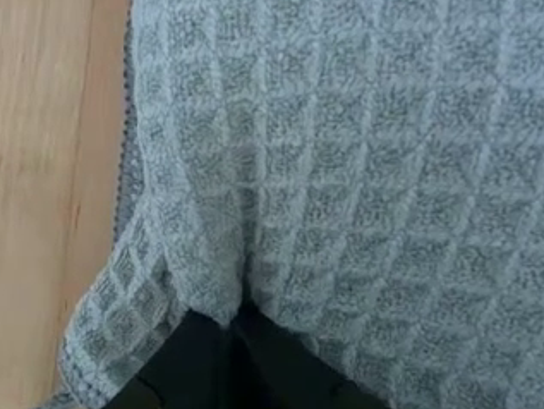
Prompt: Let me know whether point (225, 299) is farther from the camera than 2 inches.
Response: Yes

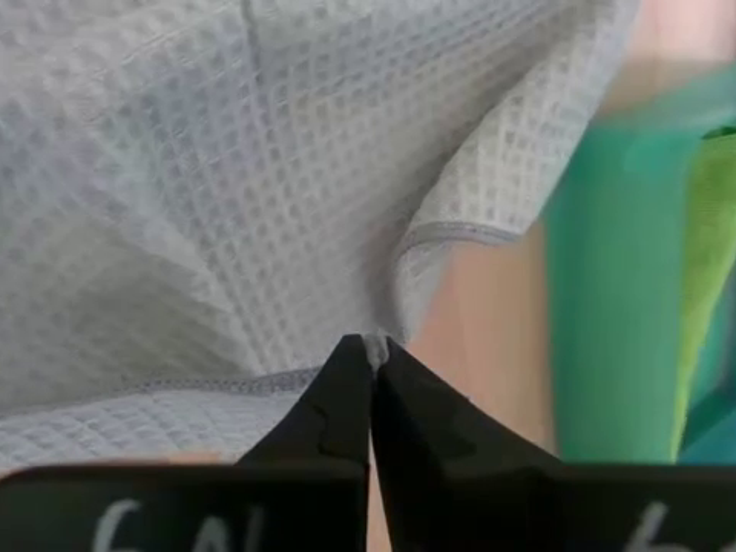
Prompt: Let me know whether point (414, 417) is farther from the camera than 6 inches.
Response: No

